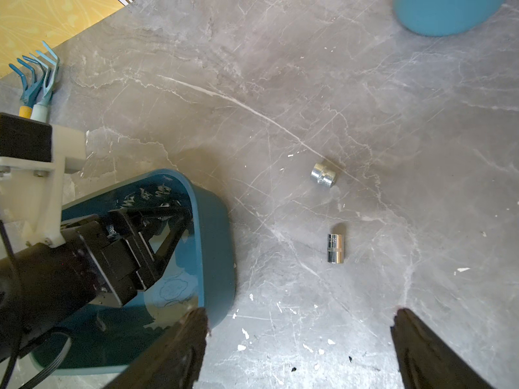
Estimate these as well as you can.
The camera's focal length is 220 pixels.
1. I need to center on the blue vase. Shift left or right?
Right
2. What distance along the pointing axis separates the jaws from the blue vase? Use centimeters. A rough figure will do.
18 centimeters
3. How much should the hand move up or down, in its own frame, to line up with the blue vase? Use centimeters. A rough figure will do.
13 centimeters up
